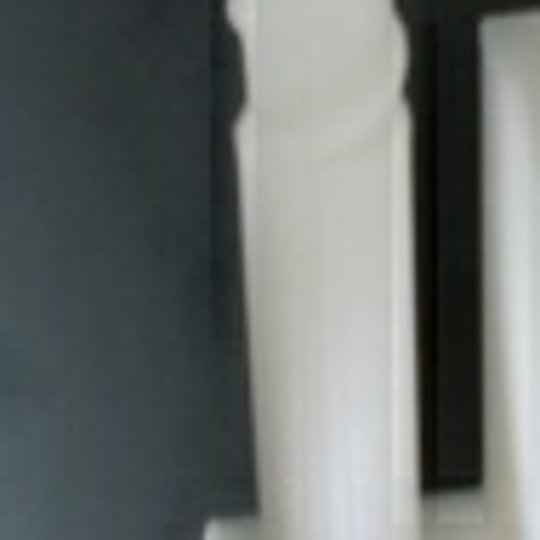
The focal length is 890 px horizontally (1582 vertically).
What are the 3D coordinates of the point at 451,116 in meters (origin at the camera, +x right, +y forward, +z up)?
(0.025, 0.124, 0.012)

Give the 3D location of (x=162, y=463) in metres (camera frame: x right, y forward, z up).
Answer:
(-0.016, 0.137, -0.016)

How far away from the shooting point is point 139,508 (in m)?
0.139

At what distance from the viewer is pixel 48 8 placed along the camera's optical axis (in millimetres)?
123

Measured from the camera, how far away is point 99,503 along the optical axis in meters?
0.139

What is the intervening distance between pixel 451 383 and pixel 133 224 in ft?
0.159

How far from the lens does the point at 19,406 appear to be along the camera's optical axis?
13.6 centimetres

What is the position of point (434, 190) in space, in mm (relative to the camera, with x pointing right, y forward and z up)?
(24, 127, 6)

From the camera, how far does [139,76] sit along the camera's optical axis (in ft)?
0.408

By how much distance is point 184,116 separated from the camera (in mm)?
125

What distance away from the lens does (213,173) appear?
0.127m

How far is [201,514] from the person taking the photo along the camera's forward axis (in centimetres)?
13.9

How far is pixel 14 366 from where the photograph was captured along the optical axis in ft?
0.441
